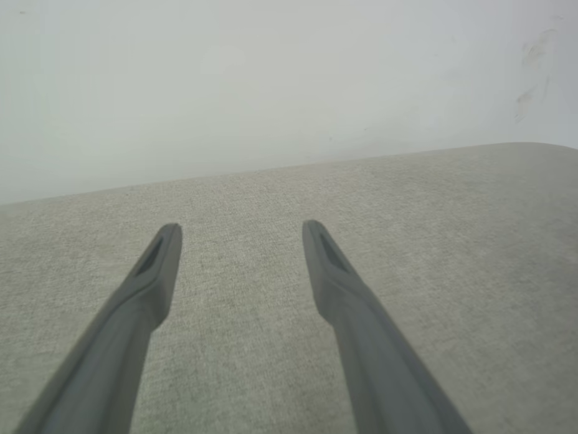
Between the point at column 205, row 204 and the point at column 499, row 422, the lens is nearest to the point at column 499, row 422.
Between the cushion located at column 421, row 243 and the pale wall located at column 234, row 88, the one that lies farther from the camera is the pale wall.
The distance from the camera to the point at column 201, row 49 is 39.4 centimetres.
